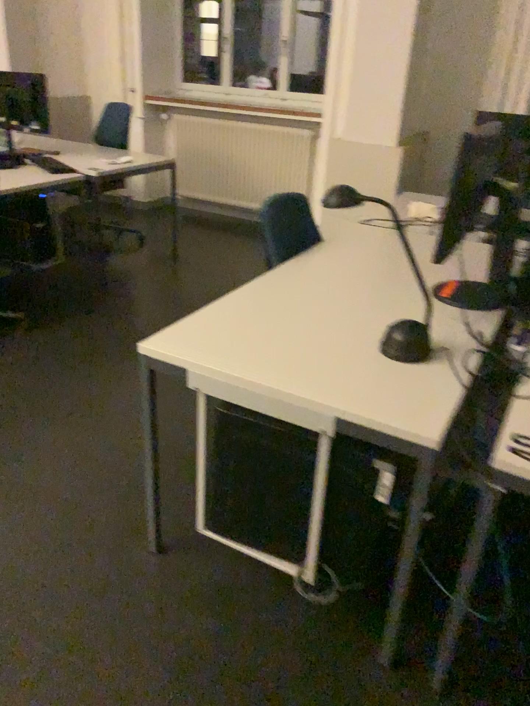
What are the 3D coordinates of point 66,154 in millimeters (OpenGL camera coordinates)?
(-1429, 1381, -4238)

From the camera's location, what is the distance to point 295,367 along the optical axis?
4.80 feet

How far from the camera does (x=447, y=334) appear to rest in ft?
5.48

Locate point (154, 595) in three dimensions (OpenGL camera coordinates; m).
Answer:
(-0.32, -0.73, -1.70)

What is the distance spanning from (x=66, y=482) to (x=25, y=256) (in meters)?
1.99

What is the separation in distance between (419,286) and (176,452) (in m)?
1.19

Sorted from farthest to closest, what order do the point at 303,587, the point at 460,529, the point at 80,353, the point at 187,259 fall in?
the point at 187,259 → the point at 80,353 → the point at 460,529 → the point at 303,587

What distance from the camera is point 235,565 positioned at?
1.80 meters

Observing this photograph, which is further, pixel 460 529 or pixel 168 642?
pixel 460 529

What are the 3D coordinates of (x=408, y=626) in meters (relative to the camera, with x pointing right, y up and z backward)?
(0.41, -0.80, -1.66)

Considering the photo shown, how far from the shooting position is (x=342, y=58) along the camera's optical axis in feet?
13.8

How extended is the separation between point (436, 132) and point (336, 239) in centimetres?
211

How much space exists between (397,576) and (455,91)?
3.52 m

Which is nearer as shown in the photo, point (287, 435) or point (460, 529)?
point (287, 435)

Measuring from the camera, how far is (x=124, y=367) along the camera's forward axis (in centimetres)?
289

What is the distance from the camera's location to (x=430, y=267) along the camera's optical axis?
2314mm

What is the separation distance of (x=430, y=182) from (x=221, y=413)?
132 inches

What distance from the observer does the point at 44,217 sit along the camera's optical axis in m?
3.65

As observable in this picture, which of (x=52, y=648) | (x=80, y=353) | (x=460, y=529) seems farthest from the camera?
(x=80, y=353)

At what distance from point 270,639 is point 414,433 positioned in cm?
77

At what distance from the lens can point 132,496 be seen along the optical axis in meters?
2.09

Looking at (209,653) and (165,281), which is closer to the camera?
(209,653)

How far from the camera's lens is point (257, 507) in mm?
1576
